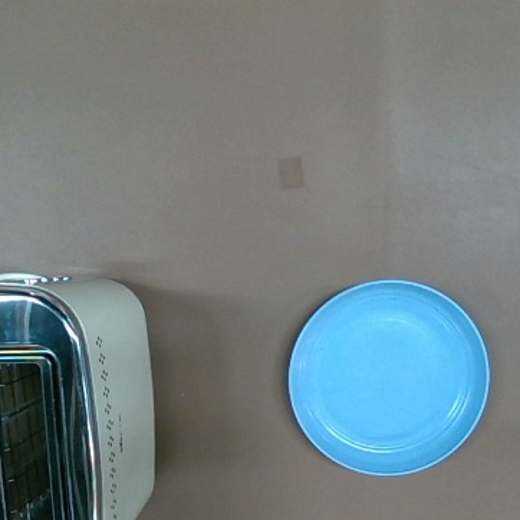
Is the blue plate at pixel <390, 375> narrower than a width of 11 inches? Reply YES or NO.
YES
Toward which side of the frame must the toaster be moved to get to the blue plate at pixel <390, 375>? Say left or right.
right
